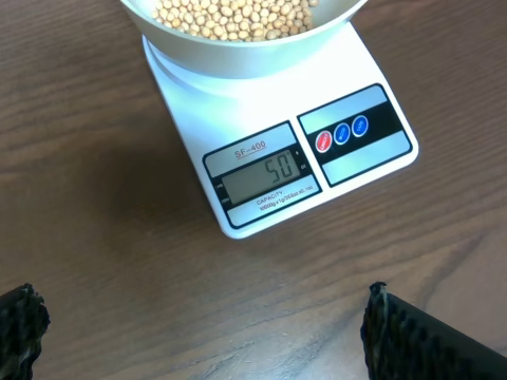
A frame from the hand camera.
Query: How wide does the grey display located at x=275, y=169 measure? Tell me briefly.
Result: About 19 mm.
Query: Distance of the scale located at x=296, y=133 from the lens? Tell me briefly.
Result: 238 mm, roughly.
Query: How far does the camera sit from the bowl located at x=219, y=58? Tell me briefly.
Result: About 177 mm.
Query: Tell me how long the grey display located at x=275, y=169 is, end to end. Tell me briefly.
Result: Roughly 50 mm at its longest.
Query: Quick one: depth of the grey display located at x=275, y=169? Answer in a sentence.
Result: The grey display located at x=275, y=169 sits about 235 mm away.
